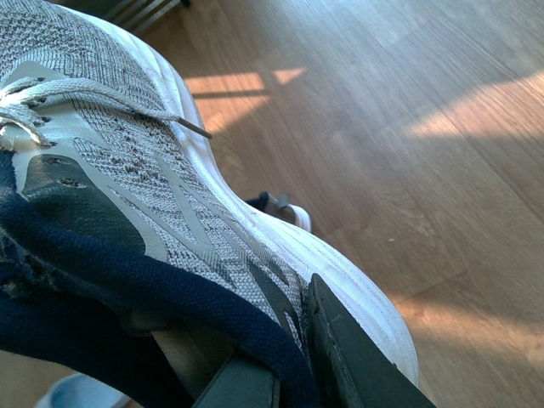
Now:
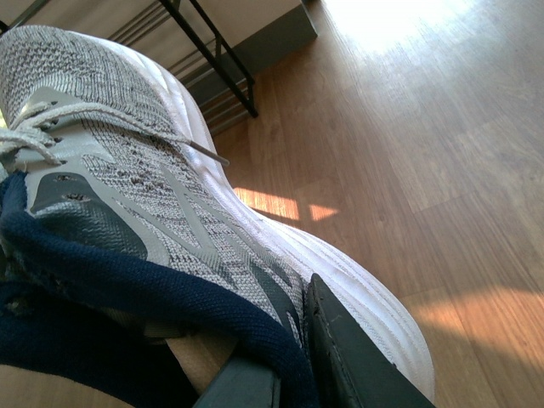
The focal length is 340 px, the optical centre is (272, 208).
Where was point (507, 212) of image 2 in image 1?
[420, 162]
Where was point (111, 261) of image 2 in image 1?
on the gripper
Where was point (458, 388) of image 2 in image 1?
hidden
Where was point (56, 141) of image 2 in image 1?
moved
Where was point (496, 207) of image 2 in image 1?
[409, 159]
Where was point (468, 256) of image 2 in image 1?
[387, 215]
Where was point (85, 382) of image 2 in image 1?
on the gripper
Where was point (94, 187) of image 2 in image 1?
moved
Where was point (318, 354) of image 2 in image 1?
on the gripper
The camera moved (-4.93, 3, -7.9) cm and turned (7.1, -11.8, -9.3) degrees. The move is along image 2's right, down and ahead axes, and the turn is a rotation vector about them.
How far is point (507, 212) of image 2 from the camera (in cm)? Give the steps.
Same point in image 1: (420, 162)
Lens distortion: small
Corrected for the turn = (420, 162) rotated by (-7.1, 11.8, 9.3) degrees = (515, 235)
Shift in y = 235 − 212 = 23 px
Pixels from centre = 235 − 208 = 27 px
Depth = (focal length × move down − pixels from centre × move ahead) ÷ shift = (340 × 3 − 27 × (-7.9)) ÷ 23 = (1020 − (-213.3)) ÷ 23 = 1233.3 ÷ 23 = 53.6 cm
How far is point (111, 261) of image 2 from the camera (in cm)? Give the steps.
Same point in image 1: it moves with the camera, so can't triangulate
Depth by eye ≈ 6.3 cm
